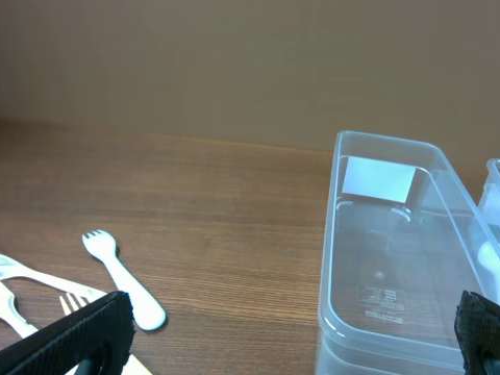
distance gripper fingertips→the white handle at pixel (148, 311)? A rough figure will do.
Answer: about 23 centimeters
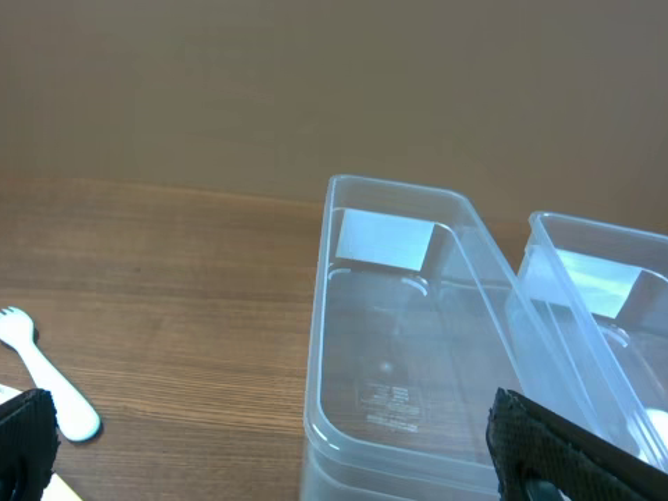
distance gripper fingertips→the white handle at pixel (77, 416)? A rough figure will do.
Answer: about 23 centimeters
